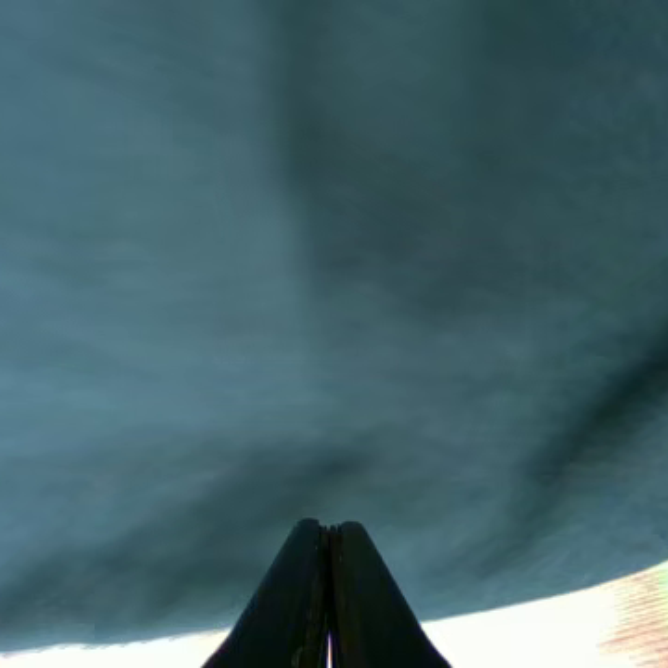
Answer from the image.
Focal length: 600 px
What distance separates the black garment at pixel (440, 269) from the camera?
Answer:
12.1 cm from the camera.
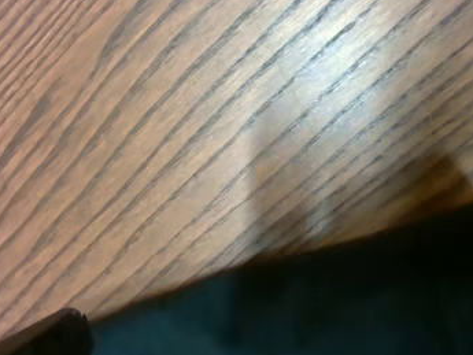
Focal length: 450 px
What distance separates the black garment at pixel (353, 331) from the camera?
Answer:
17.2 cm from the camera.
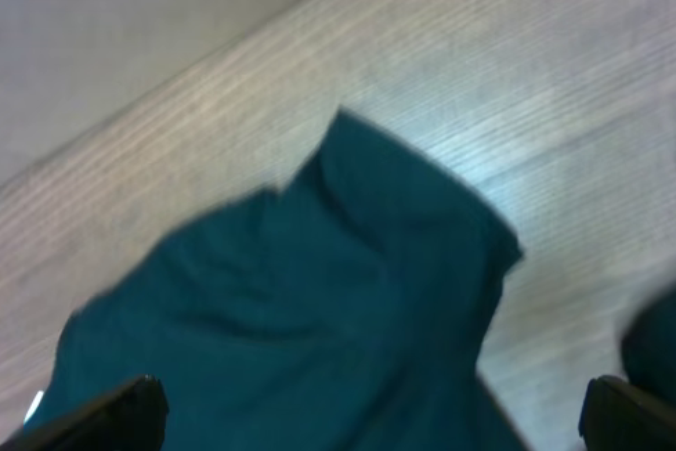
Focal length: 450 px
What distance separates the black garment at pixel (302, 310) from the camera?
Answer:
30.0 cm from the camera.
